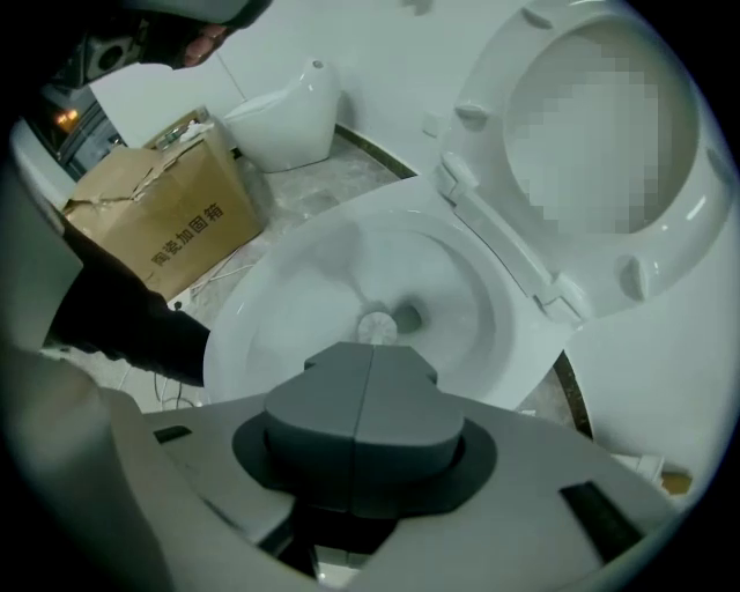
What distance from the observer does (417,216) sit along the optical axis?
25.2cm

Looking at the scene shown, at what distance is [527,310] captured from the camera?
0.192m

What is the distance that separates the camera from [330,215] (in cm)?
23.4

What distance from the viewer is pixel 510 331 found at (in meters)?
0.191

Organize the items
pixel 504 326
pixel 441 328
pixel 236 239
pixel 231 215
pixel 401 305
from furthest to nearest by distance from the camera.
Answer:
pixel 236 239, pixel 231 215, pixel 401 305, pixel 441 328, pixel 504 326

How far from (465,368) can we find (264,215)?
981 millimetres

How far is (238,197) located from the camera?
0.511m

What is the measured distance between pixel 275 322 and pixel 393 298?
0.269 m

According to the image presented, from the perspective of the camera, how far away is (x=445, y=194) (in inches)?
9.71

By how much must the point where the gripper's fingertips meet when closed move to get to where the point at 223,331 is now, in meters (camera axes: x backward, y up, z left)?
(-0.064, 0.009, 0.166)

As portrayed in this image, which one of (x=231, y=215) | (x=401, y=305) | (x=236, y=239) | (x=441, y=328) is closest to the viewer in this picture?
(x=441, y=328)

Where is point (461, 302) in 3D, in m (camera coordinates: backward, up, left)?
(-0.317, -0.016, -0.180)

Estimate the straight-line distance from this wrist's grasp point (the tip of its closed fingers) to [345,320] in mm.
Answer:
248

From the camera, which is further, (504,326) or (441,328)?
(441,328)

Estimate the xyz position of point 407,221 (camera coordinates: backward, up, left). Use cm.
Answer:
(-26.1, 11.5, -6.0)

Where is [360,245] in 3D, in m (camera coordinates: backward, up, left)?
(-0.279, 0.080, 0.015)

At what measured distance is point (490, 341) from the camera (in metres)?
0.221

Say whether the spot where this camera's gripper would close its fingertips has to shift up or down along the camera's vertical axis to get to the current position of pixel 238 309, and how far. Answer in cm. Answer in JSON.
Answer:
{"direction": "up", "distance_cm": 3.5}

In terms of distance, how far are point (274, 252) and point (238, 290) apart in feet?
0.218

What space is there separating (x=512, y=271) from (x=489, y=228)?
0.225 feet

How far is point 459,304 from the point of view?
0.322 meters

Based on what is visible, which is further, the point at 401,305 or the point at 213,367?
the point at 401,305

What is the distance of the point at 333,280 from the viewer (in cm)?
29.3

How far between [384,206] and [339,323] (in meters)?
0.227

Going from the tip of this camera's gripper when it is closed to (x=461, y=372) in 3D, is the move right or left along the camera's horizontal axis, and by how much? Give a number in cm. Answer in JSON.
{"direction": "right", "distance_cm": 15.1}

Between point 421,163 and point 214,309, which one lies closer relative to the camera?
point 214,309

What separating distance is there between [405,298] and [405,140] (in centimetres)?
80.0
